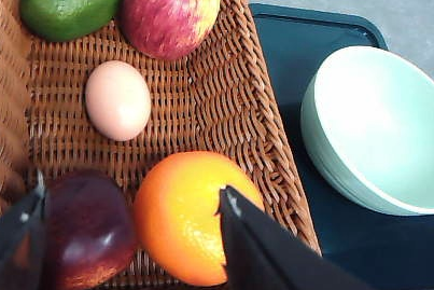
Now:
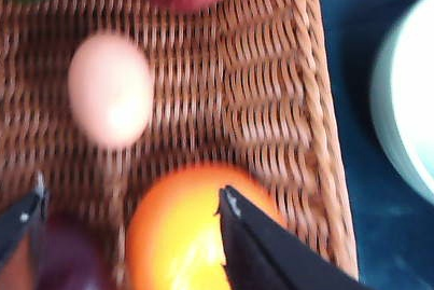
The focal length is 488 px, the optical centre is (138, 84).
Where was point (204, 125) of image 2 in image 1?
[183, 143]
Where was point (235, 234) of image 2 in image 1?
on the gripper
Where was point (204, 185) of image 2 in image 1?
[195, 155]
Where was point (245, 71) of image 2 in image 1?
[211, 101]
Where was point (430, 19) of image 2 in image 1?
[333, 76]
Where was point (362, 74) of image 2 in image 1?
[293, 123]
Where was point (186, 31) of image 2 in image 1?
[166, 78]
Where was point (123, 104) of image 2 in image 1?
[130, 103]
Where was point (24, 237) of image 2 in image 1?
on the gripper
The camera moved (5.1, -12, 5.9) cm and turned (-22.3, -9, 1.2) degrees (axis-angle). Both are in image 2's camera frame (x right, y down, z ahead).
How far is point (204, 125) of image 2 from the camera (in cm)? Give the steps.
Same point in image 1: (183, 143)
Lens distortion: small
Without the rotation = (183, 143) rotated by (22.3, 9, -1.2) degrees = (265, -54)
Disparity in y = -54 - 125 = -179 px
Pixels from centre = -54 - 84 = -138 px
Depth = (focal length × move down - pixels from centre × move ahead) / disparity = (488 × (-12) - (-138) × 5.9) / (-179) = (-5856 - (-814.2)) / (-179) = -5041.8 / (-179) = 28.2 cm
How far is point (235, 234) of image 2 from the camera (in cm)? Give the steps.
Same point in image 1: it moves with the camera, so can't triangulate
Estimated depth ≈ 10.9 cm
